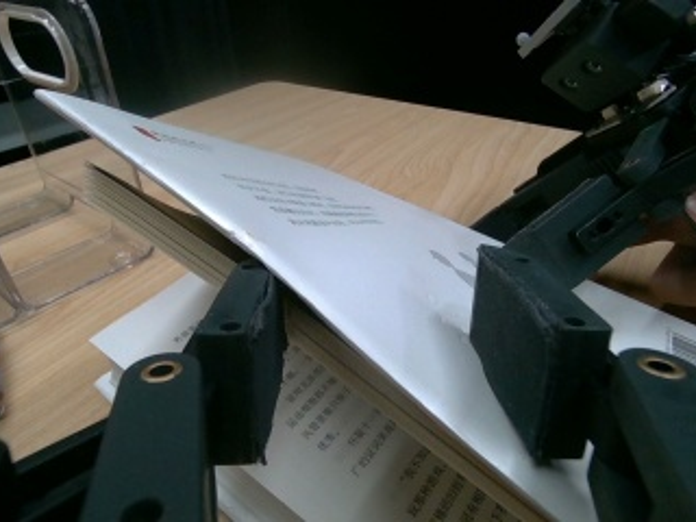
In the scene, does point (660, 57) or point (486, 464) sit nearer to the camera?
point (486, 464)

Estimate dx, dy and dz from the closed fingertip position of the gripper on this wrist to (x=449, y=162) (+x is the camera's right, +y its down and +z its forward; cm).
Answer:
(8.0, -9.3, 29.5)

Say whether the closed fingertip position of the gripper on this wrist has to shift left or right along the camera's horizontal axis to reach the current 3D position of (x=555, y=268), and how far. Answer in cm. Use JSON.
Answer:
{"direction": "right", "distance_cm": 6.0}

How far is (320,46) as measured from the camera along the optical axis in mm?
1504

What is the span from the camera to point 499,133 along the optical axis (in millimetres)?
463

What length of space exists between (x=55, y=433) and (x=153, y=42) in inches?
91.53

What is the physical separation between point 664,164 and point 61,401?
0.804 feet

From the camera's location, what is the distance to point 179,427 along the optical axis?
0.184ft

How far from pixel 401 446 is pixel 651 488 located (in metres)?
0.09

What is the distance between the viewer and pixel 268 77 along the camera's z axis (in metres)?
1.49

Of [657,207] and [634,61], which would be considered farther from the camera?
[634,61]

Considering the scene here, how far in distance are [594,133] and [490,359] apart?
17.2 centimetres

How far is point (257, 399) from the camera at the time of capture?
7.4 cm

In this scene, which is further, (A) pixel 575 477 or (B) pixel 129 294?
(B) pixel 129 294

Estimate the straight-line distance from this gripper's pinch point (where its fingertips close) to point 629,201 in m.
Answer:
0.09

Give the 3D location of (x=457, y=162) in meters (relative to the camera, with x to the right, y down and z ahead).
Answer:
(0.094, -0.085, 0.408)

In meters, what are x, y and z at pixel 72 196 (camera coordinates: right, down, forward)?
(-0.200, -0.047, 0.335)

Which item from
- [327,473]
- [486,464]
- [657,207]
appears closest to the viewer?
[486,464]

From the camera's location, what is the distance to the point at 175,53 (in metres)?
2.21

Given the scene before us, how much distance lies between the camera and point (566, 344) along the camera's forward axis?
2.60 inches

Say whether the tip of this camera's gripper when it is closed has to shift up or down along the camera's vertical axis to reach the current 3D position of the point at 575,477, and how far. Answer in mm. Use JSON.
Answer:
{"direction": "down", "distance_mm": 26}

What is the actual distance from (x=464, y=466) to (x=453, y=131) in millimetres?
426

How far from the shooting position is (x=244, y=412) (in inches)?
2.87

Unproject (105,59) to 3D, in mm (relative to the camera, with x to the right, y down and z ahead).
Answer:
(-121, -100, 230)

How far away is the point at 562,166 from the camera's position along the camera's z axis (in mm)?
227

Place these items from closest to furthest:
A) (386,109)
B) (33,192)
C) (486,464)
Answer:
(486,464) → (33,192) → (386,109)

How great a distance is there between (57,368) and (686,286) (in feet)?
0.94
